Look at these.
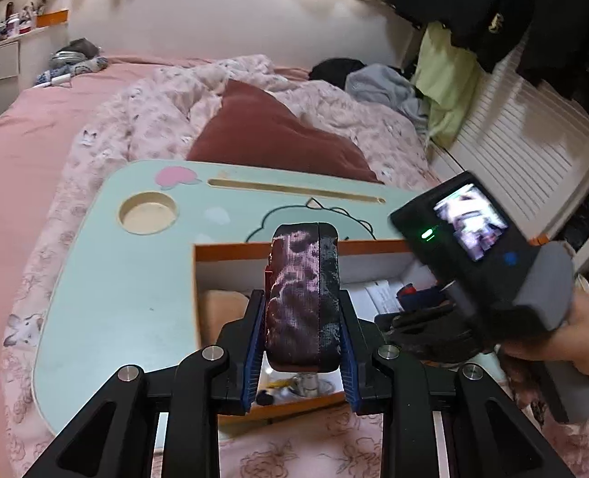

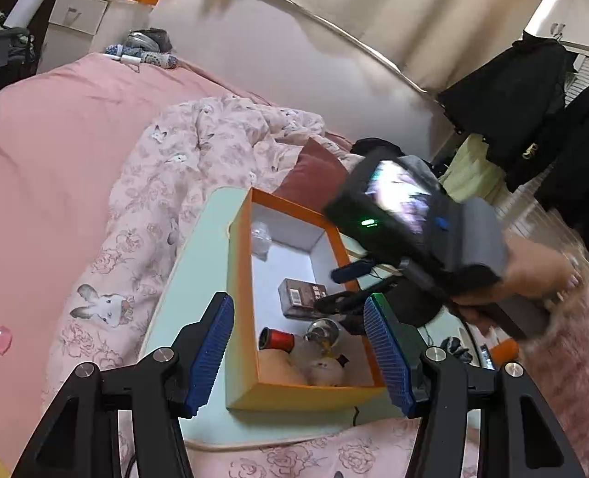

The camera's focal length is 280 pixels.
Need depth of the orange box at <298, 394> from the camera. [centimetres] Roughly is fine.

Its depth is about 19 centimeters.

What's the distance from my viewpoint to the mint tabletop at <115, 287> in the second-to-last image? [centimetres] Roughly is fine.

I'd estimate 23 centimeters.

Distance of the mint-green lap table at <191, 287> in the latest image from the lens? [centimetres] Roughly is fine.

Estimated at 27 centimeters.

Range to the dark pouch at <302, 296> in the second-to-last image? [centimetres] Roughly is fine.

Somewhere near 10 centimeters.

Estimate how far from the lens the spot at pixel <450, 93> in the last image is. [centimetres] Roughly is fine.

Its depth is about 115 centimeters.

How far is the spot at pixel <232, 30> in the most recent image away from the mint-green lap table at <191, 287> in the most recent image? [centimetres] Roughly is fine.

Around 139 centimeters, point to point.

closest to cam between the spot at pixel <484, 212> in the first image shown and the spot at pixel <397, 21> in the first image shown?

Looks like the spot at pixel <484, 212> in the first image shown.

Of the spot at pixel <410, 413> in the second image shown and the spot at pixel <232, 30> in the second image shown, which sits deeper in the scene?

That would be the spot at pixel <232, 30> in the second image shown.

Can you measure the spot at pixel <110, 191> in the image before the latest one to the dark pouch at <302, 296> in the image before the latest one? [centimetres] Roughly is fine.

My estimate is 34 centimeters.

